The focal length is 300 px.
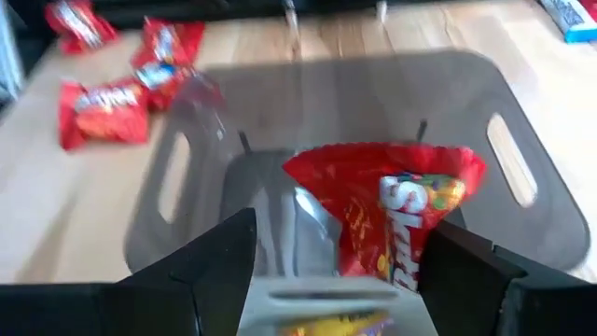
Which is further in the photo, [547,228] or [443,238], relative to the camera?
[547,228]

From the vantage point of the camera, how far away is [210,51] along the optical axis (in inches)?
13.67

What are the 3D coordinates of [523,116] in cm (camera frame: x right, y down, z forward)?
(11.5, -2.7, 15.7)

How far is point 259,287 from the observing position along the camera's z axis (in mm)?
123

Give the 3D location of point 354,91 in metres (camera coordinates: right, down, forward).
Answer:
(0.035, -0.053, 0.212)

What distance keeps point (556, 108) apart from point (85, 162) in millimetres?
419

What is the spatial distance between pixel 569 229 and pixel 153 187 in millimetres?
194

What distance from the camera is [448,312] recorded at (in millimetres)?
78

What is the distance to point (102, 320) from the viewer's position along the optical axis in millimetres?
36

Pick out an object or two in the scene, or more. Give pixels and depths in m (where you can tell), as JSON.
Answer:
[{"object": "brown bin", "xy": [337, 111], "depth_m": 0.227}, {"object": "red candy packet", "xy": [392, 210]}]

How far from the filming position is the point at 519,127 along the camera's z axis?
161 millimetres

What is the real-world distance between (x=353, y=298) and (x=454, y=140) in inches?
5.58

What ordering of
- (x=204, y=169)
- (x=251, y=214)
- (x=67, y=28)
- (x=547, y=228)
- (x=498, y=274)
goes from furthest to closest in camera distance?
(x=67, y=28)
(x=204, y=169)
(x=547, y=228)
(x=251, y=214)
(x=498, y=274)

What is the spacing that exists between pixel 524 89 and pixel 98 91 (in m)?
0.399

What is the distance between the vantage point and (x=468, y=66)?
0.187m

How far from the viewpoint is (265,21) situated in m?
0.373

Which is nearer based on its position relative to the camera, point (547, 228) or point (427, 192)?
point (427, 192)

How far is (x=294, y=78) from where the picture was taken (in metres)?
0.202
